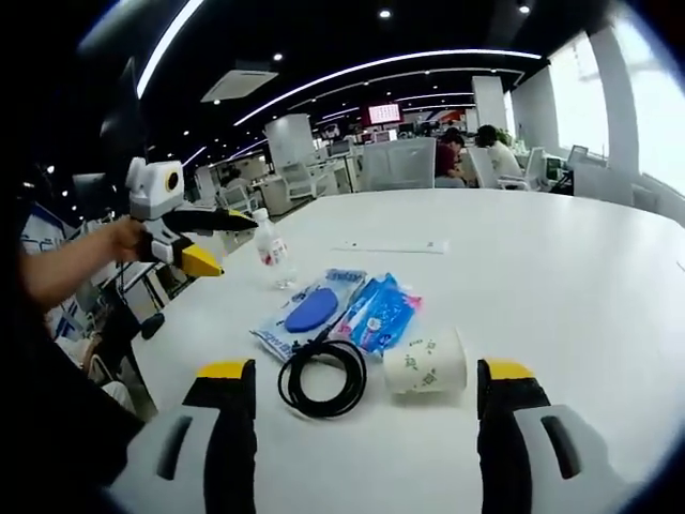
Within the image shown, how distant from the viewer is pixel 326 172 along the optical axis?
3.305 meters

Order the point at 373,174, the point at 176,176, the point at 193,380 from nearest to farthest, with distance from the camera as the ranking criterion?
the point at 176,176 < the point at 193,380 < the point at 373,174

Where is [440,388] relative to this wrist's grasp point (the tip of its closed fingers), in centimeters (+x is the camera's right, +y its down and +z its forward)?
(6.9, 7.4, 7.0)

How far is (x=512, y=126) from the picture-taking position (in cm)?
362.8

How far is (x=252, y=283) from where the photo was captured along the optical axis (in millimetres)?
550

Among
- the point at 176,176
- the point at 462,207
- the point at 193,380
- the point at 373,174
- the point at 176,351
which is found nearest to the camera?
the point at 176,176

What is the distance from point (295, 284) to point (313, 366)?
0.243 metres

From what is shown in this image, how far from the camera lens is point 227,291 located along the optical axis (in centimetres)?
53.3

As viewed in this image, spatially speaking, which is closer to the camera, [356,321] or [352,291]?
[356,321]

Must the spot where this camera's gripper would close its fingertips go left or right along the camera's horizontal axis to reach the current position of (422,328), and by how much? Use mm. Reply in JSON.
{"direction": "right", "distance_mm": 79}

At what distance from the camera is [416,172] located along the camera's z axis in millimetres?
1111

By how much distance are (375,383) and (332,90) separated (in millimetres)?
5827

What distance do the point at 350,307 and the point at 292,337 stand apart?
0.110 metres

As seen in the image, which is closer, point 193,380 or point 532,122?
point 193,380

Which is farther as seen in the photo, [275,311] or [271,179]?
[271,179]

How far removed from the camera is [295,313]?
0.399m

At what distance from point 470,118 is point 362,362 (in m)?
5.713

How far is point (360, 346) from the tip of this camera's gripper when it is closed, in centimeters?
16.8

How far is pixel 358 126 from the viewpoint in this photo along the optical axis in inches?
135.24

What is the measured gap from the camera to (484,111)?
3.729 metres

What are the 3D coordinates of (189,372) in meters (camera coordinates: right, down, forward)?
(-0.324, 0.207, 0.298)

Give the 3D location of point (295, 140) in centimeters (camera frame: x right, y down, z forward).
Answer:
(-154.5, -283.6, 462.4)

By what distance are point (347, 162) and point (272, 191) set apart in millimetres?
1445

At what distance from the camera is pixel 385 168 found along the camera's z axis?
1.210 meters

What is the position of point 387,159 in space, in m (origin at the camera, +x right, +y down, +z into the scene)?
(0.147, -0.582, 1.189)

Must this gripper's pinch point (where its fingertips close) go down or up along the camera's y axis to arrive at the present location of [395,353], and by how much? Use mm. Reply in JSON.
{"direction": "down", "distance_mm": 43}

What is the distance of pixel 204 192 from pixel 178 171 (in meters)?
6.142
